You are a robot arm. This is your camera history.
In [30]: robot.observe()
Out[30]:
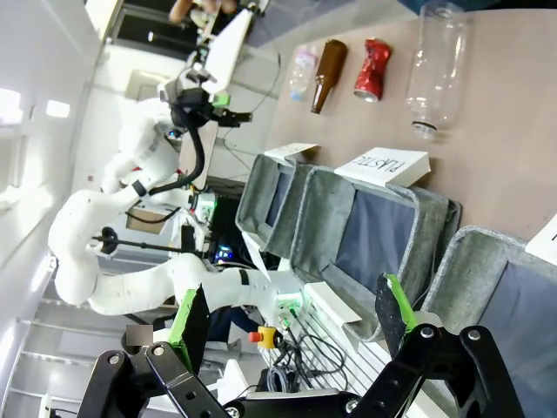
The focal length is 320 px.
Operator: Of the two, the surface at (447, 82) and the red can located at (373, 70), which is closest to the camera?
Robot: The surface at (447, 82).
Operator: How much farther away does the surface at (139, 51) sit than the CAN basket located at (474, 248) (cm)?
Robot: 442.3 cm.
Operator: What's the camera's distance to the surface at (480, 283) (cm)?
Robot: 34.0 cm.
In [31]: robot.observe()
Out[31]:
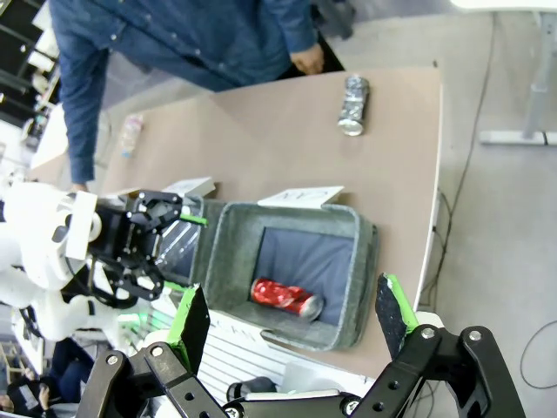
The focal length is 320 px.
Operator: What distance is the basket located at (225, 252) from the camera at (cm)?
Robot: 62.9 cm.
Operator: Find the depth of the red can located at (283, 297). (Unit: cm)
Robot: 55.3 cm.
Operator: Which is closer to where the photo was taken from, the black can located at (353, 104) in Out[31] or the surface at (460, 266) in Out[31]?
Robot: The black can located at (353, 104) in Out[31].
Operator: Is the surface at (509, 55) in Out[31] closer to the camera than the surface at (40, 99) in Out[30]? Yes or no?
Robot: Yes.
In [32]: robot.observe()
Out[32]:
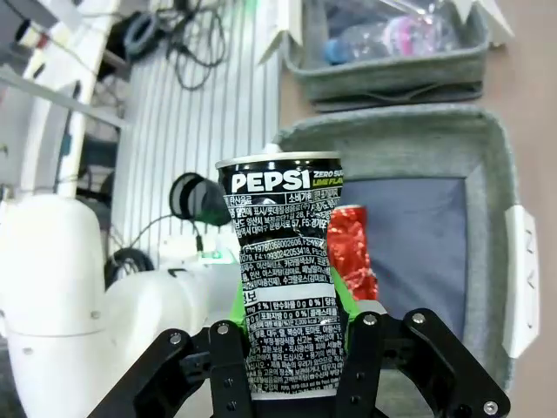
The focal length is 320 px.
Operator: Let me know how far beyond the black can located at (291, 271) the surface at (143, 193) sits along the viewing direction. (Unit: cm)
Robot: 55.4 cm.
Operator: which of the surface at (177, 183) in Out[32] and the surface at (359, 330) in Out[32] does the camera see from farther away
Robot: The surface at (177, 183) in Out[32].
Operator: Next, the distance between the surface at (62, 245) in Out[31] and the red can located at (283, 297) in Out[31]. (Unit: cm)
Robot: 37.3 cm.
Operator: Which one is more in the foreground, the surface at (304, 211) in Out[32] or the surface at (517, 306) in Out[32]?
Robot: The surface at (304, 211) in Out[32].
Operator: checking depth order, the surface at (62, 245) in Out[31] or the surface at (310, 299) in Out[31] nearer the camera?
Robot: The surface at (62, 245) in Out[31].
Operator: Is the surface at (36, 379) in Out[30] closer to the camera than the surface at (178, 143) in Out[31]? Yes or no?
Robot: No.
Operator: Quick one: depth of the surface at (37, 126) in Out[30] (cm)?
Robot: 283.3 cm.
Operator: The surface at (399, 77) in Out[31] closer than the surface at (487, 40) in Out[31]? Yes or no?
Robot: Yes.
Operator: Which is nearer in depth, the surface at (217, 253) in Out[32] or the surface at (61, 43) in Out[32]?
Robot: The surface at (217, 253) in Out[32].
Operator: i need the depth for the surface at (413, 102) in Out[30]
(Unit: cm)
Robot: 49.8 cm.
